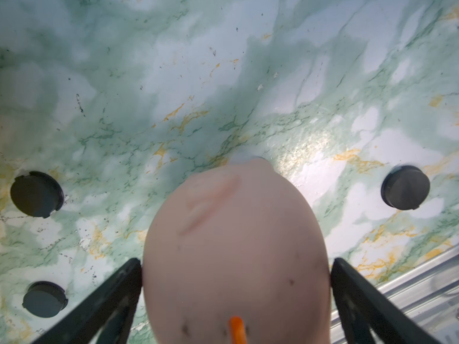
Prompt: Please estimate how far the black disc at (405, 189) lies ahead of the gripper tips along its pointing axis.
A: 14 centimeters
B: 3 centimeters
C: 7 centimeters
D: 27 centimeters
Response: C

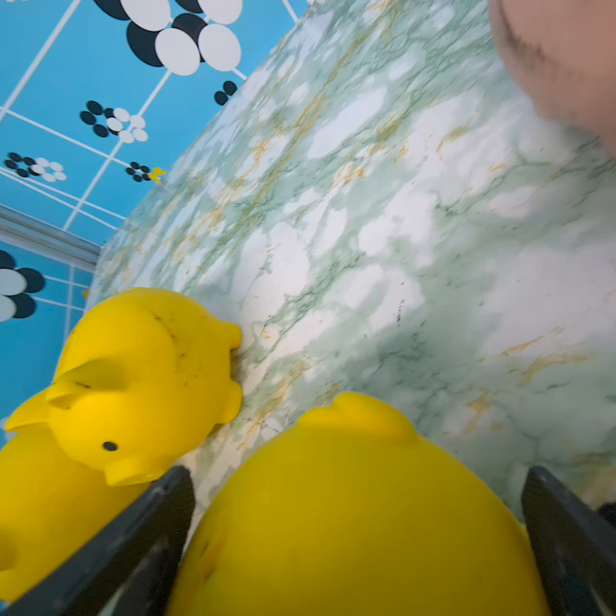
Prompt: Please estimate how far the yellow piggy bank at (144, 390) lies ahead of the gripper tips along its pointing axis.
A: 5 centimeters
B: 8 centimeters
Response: B

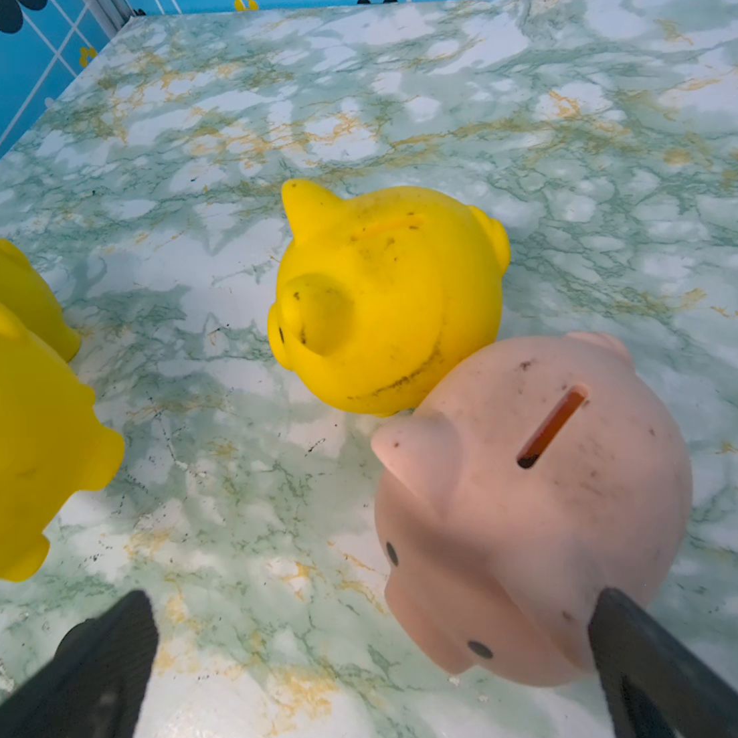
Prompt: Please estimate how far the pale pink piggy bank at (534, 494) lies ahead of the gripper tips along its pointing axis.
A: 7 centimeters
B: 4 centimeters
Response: B

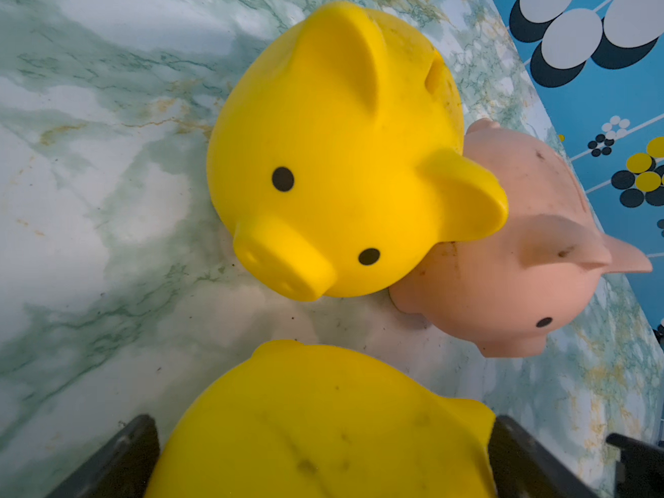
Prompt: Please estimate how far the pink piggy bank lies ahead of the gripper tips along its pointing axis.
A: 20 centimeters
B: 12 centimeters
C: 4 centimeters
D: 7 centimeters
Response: D

